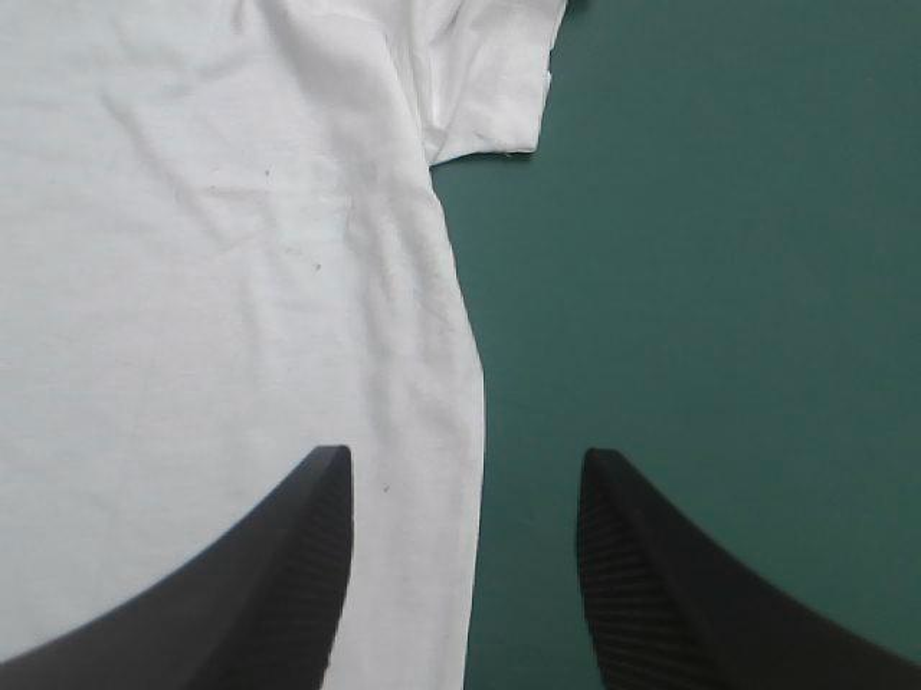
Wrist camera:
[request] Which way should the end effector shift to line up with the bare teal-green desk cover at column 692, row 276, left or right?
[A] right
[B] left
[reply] A
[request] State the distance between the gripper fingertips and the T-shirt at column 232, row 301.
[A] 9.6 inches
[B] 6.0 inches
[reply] A
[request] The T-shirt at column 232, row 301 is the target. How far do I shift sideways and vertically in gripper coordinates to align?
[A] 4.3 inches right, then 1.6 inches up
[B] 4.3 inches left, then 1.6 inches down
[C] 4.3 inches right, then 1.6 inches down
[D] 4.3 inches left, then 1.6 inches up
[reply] B
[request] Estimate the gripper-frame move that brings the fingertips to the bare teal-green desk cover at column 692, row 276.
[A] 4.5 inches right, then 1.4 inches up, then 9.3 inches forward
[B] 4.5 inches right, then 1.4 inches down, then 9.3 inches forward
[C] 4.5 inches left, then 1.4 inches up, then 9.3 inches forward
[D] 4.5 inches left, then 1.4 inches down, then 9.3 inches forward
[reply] B
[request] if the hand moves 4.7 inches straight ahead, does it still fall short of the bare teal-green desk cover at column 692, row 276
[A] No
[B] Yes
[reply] B
